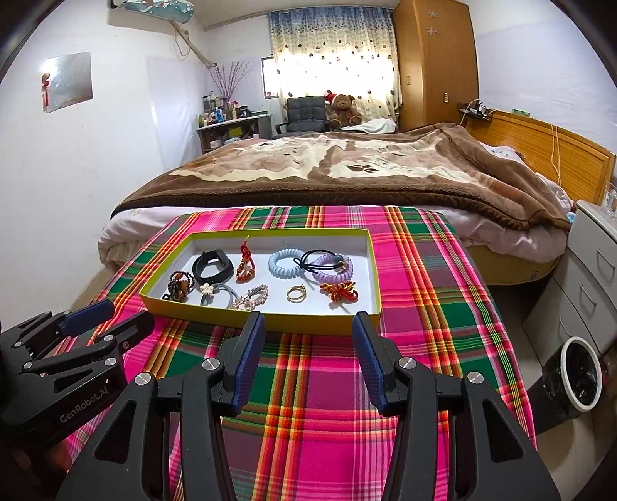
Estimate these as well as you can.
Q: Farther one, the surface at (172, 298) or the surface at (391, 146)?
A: the surface at (391, 146)
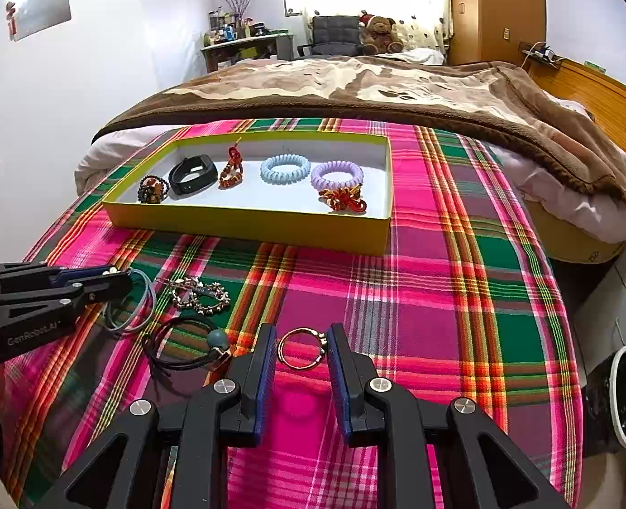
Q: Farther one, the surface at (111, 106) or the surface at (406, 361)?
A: the surface at (111, 106)
